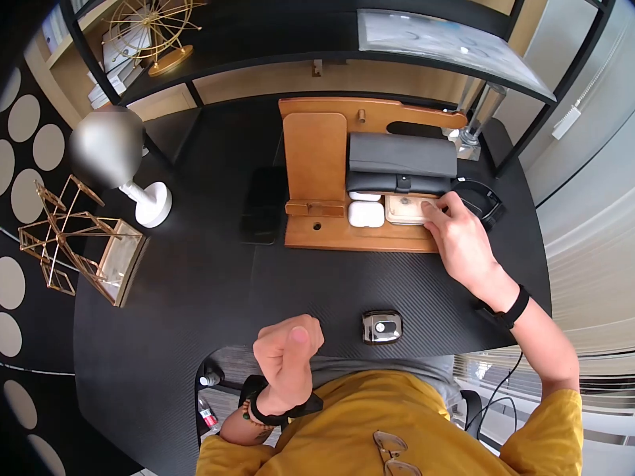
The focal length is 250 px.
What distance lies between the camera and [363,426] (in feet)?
0.911

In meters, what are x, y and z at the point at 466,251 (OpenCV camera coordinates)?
(0.195, 0.017, 0.278)

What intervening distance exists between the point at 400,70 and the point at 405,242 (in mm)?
516

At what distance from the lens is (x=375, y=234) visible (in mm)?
399

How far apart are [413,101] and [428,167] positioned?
1.367ft

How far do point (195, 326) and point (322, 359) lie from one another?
32.1cm

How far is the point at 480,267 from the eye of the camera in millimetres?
274

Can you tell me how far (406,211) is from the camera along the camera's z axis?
372mm

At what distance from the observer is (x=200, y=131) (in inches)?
21.47

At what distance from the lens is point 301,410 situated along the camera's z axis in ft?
0.943

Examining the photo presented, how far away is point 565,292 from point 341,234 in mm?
507

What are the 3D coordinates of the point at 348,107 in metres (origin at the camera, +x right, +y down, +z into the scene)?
(0.040, -0.183, 0.307)

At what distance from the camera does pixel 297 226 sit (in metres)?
0.416

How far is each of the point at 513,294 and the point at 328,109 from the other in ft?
1.213

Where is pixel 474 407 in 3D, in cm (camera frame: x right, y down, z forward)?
(36.9, 41.9, 39.7)

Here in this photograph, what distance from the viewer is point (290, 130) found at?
1.054 ft

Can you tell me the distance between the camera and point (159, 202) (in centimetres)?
45.6

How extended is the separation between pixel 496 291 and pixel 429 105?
0.554 metres
